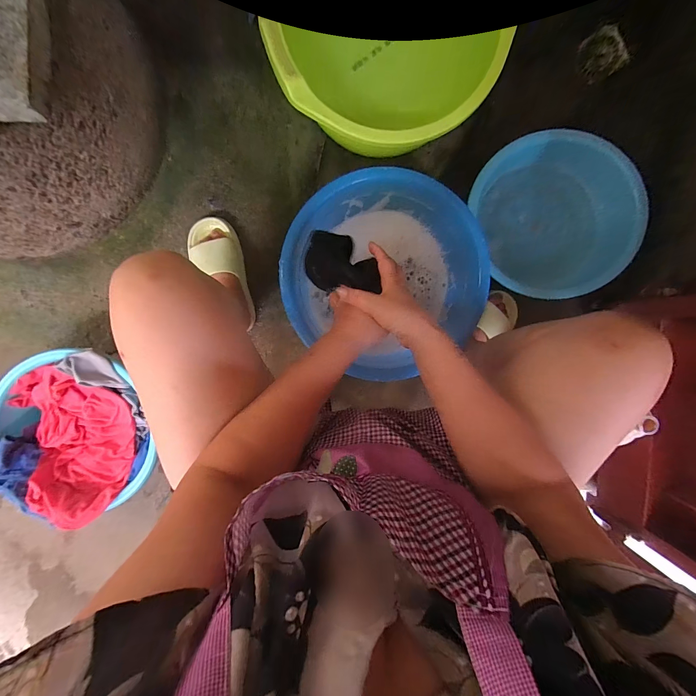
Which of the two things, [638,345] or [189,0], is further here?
[189,0]

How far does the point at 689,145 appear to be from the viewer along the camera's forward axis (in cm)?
64.8

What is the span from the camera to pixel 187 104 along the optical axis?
665 mm

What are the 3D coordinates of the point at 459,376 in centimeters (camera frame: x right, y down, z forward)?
(12.1, 3.1, 35.1)

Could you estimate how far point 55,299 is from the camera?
0.712 m

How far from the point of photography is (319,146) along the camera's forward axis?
723 millimetres

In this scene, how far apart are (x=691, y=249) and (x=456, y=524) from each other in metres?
0.767

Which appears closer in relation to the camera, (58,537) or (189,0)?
(189,0)

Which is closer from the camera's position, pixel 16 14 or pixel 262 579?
pixel 262 579

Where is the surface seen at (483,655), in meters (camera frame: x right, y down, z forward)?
(0.064, 0.147, 0.154)

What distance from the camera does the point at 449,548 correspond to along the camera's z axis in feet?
0.680

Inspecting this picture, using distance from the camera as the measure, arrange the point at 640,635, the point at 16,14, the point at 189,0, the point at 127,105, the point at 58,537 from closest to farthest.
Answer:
the point at 640,635 < the point at 16,14 < the point at 127,105 < the point at 189,0 < the point at 58,537

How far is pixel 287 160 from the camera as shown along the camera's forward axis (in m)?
0.704

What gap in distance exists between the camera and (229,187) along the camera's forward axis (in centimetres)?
70.1

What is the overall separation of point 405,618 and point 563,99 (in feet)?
3.586

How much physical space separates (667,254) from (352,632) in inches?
35.00

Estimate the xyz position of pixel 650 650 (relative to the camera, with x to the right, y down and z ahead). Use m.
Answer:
(0.156, 0.157, 0.168)

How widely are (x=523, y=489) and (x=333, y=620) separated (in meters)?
0.220

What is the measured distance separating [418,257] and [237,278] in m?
0.394

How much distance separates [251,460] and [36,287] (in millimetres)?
753

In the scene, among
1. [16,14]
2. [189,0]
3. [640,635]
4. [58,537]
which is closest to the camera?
[640,635]

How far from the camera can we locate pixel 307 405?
13.57 inches

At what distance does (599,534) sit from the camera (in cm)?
26.5
